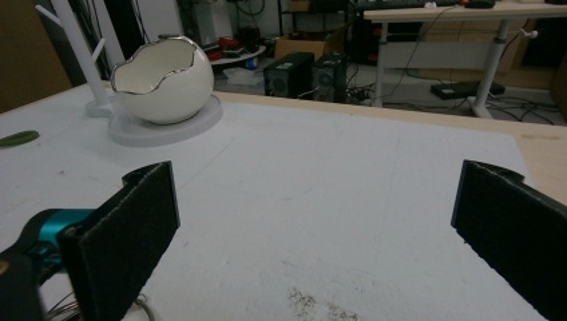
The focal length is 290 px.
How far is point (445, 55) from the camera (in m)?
1.595
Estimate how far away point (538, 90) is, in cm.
192.7
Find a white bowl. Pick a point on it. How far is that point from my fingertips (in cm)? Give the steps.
Where the fingertips would meet: pixel (306, 177), depth ≈ 11.2 cm
White bowl: pixel (171, 59), depth ≈ 43.5 cm
Ahead = object depth - fingertip depth = 43.5 - 11.2 = 32.3 cm
Right of the fingertips ≈ -17.6 cm
Down from the fingertips ≈ -15.8 cm
Straight-line distance = √(ahead² + right² + down²) = √(32.3² + (-17.6)² + (-15.8)²) = 40.0 cm
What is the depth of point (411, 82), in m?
2.187
